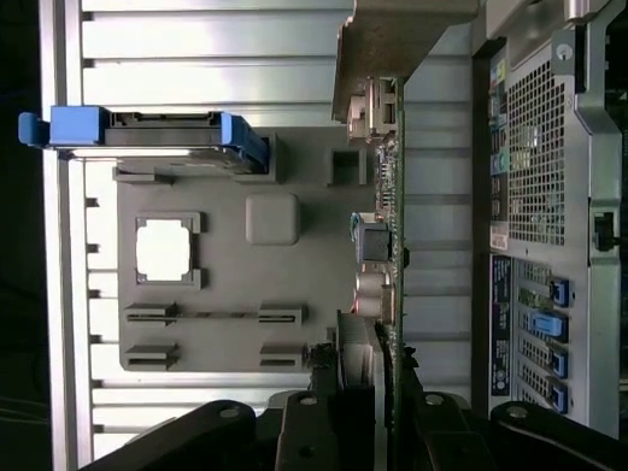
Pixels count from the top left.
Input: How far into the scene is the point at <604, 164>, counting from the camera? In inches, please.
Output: Roughly 9.1 in.
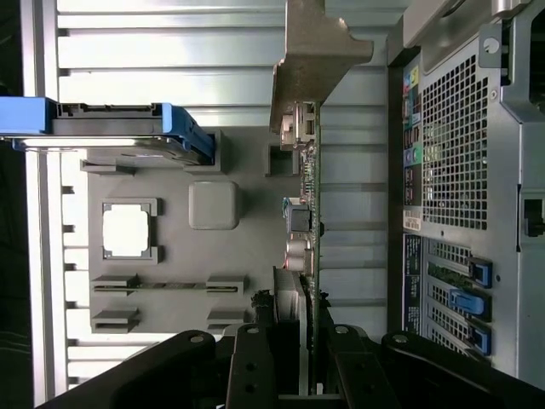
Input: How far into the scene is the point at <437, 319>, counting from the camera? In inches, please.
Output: Roughly 11.9 in.
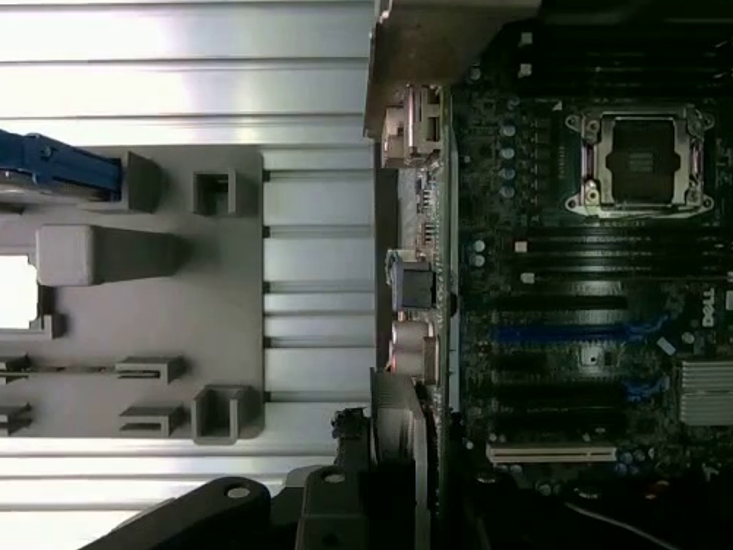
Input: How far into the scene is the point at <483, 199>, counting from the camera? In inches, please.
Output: Roughly 15.4 in.
